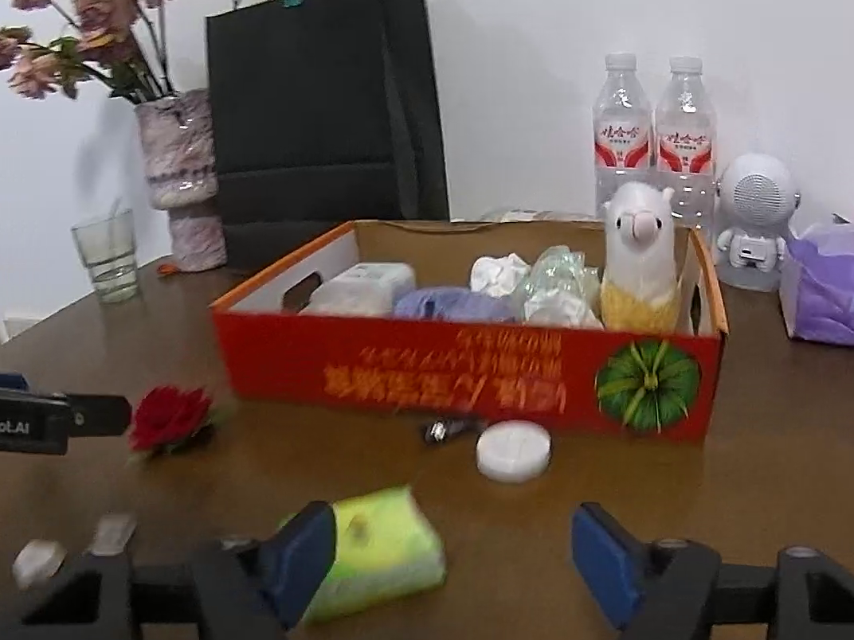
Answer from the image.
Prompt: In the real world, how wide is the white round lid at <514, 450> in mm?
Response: 40mm

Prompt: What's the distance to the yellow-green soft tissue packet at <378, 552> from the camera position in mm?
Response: 238mm

